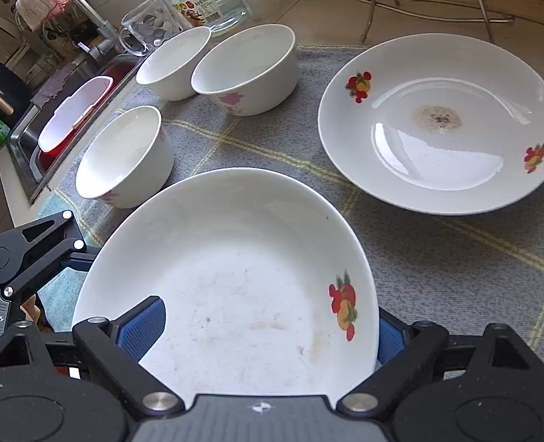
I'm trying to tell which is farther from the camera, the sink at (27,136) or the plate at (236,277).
sink

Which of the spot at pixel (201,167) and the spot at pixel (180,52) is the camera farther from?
spot at pixel (180,52)

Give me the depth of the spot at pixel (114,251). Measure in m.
0.178

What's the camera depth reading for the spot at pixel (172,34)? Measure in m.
0.504

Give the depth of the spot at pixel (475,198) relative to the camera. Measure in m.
0.172

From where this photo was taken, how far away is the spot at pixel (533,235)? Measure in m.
0.164

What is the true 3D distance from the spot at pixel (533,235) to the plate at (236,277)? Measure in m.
0.182

